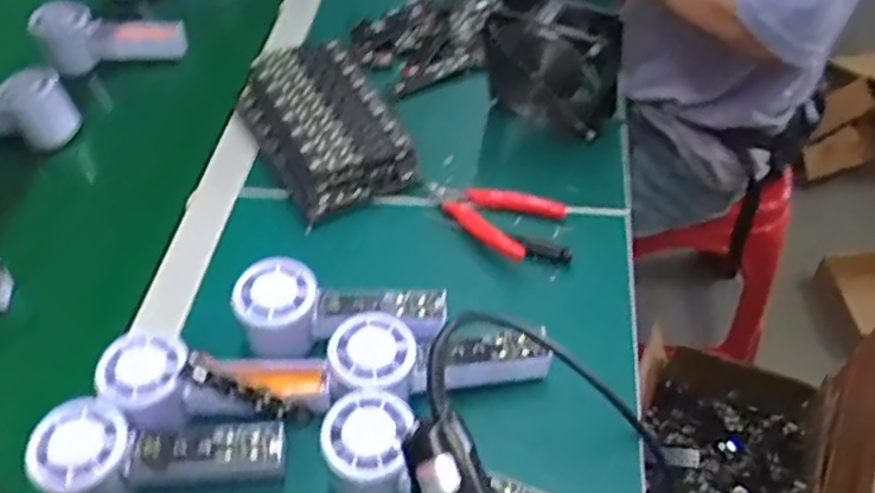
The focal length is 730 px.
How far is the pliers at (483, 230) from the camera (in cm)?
61.0
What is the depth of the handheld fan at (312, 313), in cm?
52.5
